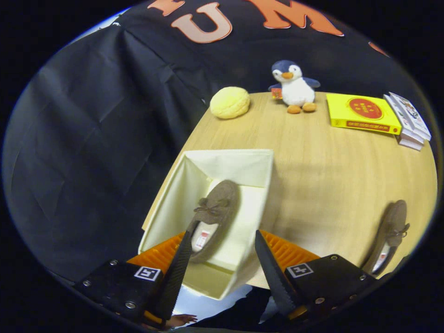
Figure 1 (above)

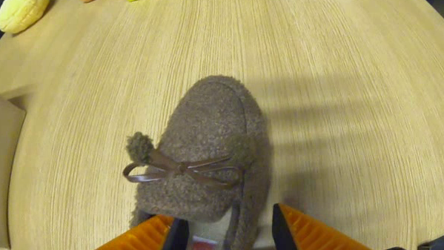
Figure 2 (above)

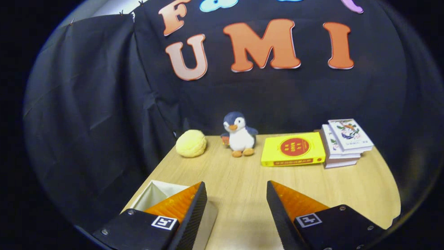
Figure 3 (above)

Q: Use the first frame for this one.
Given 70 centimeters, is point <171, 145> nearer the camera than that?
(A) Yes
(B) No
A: (B)
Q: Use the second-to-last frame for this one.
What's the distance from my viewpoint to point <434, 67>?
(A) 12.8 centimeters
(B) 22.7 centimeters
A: (B)
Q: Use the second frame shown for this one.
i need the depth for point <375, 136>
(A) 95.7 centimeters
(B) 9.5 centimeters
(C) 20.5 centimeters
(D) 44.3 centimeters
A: (C)
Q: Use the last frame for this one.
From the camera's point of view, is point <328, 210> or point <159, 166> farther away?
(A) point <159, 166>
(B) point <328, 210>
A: (A)
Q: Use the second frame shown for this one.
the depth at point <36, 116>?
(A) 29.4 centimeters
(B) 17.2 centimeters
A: (A)
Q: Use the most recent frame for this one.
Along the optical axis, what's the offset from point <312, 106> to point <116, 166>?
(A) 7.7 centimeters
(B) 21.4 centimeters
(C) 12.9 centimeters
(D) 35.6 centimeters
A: (C)
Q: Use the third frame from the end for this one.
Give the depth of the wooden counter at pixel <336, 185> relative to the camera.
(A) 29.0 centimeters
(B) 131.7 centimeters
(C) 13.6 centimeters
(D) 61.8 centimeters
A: (A)
